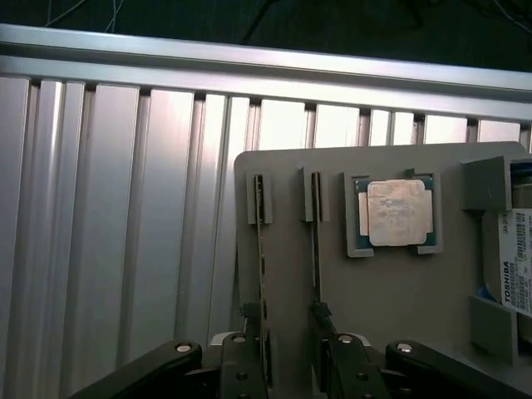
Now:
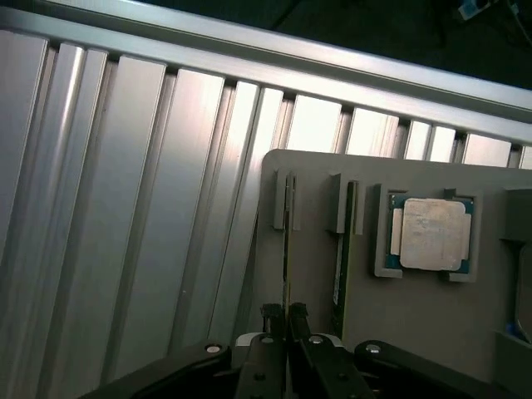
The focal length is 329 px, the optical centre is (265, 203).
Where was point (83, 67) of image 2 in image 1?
[64, 99]
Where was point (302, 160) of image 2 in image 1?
[272, 158]
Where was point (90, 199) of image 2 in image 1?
[85, 216]
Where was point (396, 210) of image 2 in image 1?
[360, 194]
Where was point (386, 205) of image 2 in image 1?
[352, 191]
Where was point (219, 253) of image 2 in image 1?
[208, 252]
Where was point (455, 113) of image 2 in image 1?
[410, 99]
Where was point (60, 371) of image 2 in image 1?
[77, 375]
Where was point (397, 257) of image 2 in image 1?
[367, 237]
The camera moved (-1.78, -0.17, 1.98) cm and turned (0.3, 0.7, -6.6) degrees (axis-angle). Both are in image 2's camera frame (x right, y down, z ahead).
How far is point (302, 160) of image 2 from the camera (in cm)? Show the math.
In image 1: (272, 158)
Lens distortion: small
Corrected for the turn = (272, 158) rotated by (-0.3, -0.7, 6.6) degrees = (273, 161)
Disparity in x = 273 - 302 = -29 px
Pixels from centre = 273 - 265 = 8 px
Depth = (focal length · move right - pixels from centre · move ahead) / disparity = (329 · (-1.78) - 8 · 1.98) / (-29) = (-585.62 - 15.84) / (-29) = -601.46 / (-29) = 20.7 cm
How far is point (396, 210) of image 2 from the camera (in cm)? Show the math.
In image 1: (360, 194)
Lens distortion: small
Corrected for the turn = (360, 194) rotated by (-0.3, -0.7, 6.6) degrees = (356, 206)
Disparity in x = 356 - 396 = -40 px
Pixels from centre = 356 - 265 = 91 px
Depth = (focal length · move right - pixels from centre · move ahead) / disparity = (329 · (-1.78) - 91 · 1.98) / (-40) = (-585.62 - 180.18) / (-40) = -765.8 / (-40) = 19.1 cm
